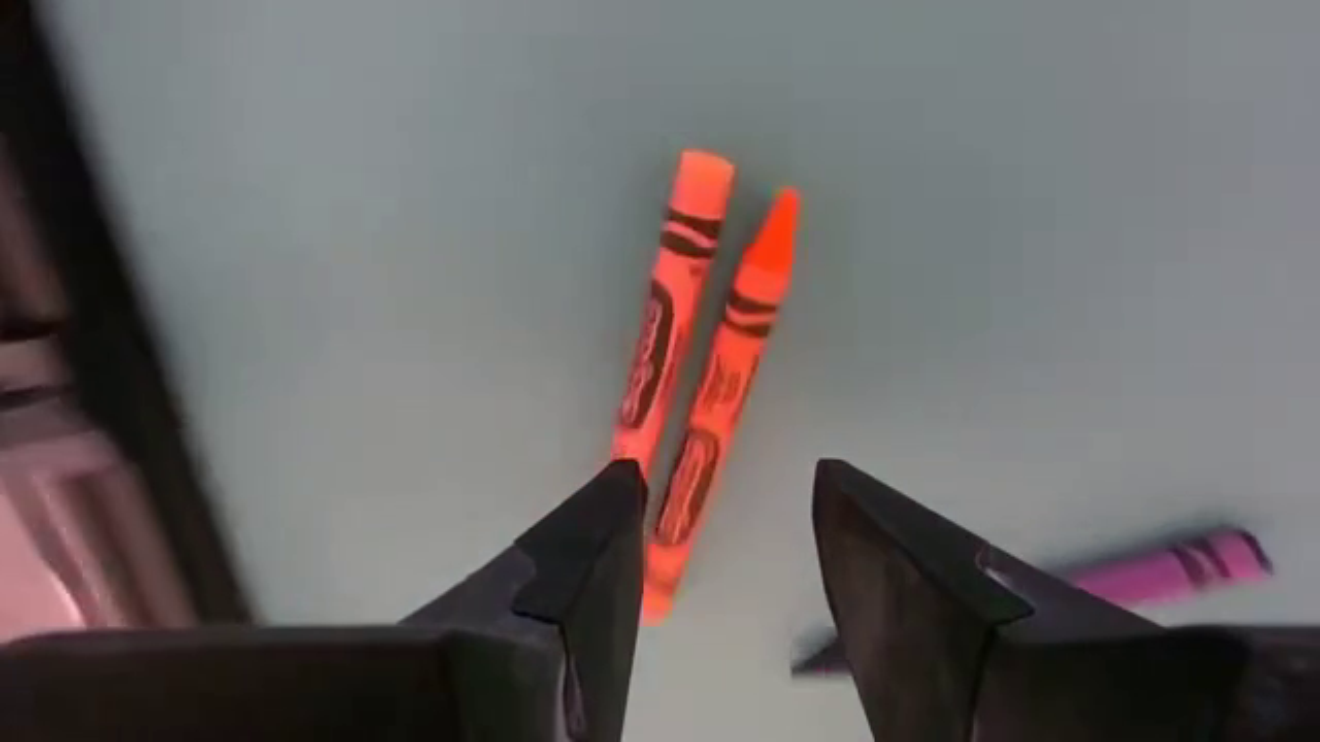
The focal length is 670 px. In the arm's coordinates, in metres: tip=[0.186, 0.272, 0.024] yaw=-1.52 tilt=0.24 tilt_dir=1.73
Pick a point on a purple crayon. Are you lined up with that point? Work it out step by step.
Purple crayon: pixel (1176, 561)
Spot straight below the gripper: (745, 435)
Gap right in the picture ≈ 0.080 m
Gap up in the picture ≈ -0.019 m
Picture right, in the arm's axes = (cos(yaw), sin(yaw)) = (cos(-1.52), sin(-1.52)) = (0.051, -0.999)
Picture up, in the arm's axes = (-sin(yaw), cos(yaw)) = (0.999, 0.051)
Move = gap right × picture right + gap up × picture up = 0.080 × (0.051, -0.999) + (-0.019) × (0.999, 0.051) = (-0.015, -0.081) m
Goal = tip + move = (0.186, 0.272) + (-0.015, -0.081) = (0.171, 0.191) m
Distance to move = √((-0.015)² + (-0.081)²) = 0.082 m
Lined up (within 0.02 m)? 0.082 ≥ 0.02, so no
